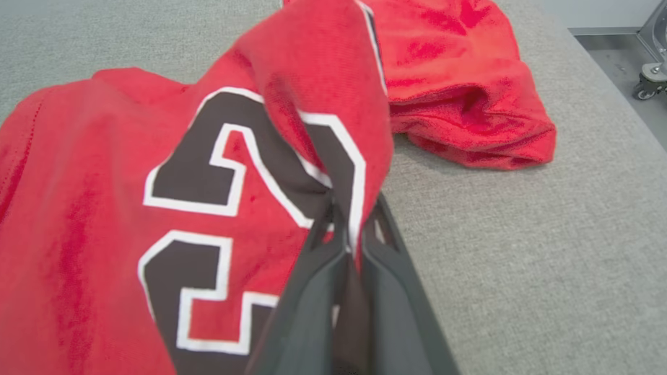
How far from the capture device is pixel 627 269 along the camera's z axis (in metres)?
0.162

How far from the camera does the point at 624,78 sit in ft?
2.240

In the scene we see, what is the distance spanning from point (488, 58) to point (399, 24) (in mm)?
53

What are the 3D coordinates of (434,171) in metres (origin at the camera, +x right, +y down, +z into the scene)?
(0.056, -0.009, 0.190)

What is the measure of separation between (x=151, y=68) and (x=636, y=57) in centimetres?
93.5

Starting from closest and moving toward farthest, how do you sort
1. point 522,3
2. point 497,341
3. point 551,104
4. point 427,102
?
point 497,341 < point 427,102 < point 551,104 < point 522,3

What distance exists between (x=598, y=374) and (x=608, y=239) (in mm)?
68

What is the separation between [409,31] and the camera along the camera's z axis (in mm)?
193

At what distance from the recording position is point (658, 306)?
152 mm

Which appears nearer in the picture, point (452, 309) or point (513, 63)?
point (452, 309)

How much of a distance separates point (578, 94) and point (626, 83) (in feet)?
2.132

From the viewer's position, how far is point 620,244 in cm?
16.9

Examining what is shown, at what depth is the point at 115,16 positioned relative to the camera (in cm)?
27.7

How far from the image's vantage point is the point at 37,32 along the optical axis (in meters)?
0.273

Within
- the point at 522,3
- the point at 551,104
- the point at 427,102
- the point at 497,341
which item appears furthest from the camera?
the point at 522,3

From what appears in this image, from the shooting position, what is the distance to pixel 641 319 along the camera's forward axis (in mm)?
149

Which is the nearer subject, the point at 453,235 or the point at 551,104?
the point at 453,235

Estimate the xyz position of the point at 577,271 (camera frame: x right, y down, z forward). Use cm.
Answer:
(11.9, 4.1, 16.3)

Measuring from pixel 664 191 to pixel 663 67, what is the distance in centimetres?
63.4

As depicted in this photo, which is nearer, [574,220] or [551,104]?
[574,220]

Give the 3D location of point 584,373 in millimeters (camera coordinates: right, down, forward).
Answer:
(106, 79, 140)

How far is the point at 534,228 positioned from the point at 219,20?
10.06 inches

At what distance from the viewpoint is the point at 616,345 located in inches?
5.70
